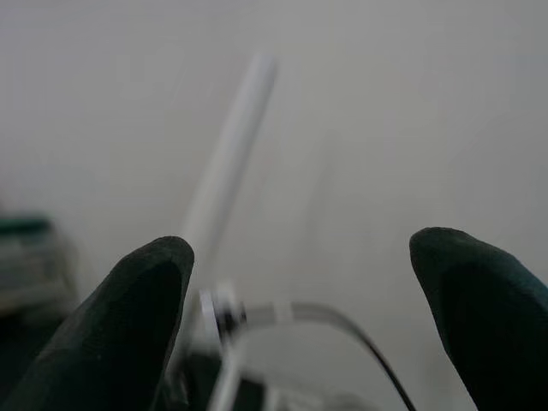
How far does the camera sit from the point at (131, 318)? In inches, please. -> That's 2.6 inches.
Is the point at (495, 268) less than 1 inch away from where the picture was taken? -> nope
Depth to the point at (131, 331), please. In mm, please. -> Estimated at 66 millimetres.
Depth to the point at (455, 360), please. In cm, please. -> 8.2 centimetres.
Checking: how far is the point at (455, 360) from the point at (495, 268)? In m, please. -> Looks like 0.026 metres.
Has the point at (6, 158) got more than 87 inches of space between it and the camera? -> nope
